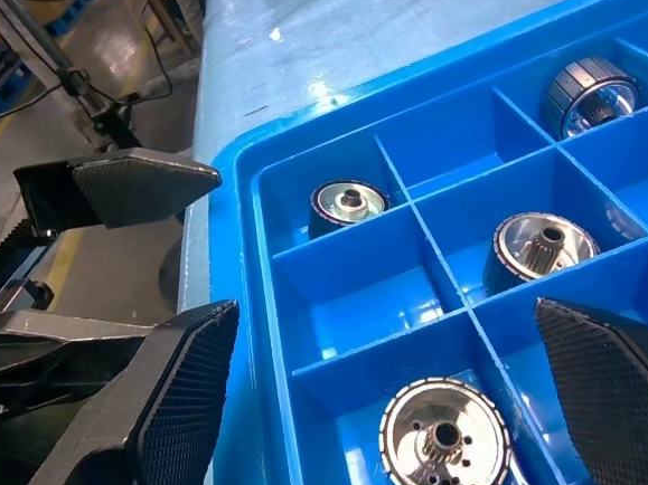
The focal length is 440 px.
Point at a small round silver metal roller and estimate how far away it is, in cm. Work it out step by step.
Location: (445, 443)
Edges: (379, 445), (510, 445)
Size in pixels = 510 − 379 = 131 px
Real size ≈ 3.6 cm
Distance = focal length × real size / size in pixels = 440 × 3.6 / 131 = 12.1 cm
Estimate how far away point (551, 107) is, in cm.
18.6
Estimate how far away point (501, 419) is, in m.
0.126
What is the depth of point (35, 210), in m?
0.144
